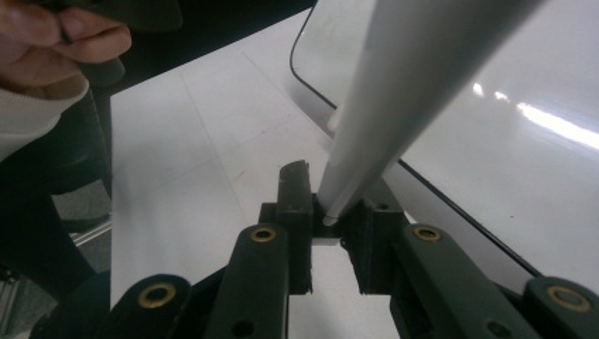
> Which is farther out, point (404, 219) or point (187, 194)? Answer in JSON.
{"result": "point (187, 194)"}
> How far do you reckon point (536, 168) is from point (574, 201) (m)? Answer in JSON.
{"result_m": 0.019}
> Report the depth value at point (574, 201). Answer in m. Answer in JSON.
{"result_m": 0.124}
